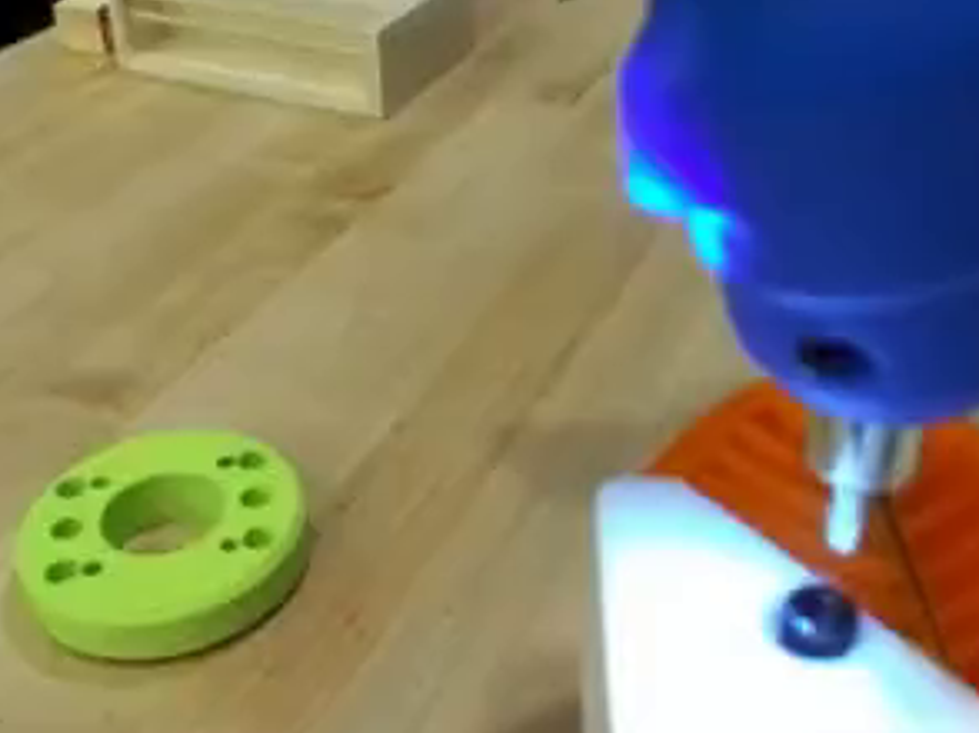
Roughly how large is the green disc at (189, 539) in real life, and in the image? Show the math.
True size: about 8.5 cm
Edge pixels: (18, 573), (306, 516)
Size in pixels = sqrt((306 - 18)^2 + (573 - 516)^2) = 294 px
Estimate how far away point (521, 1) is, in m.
0.83
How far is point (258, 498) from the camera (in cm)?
39.2
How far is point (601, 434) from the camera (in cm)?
44.4
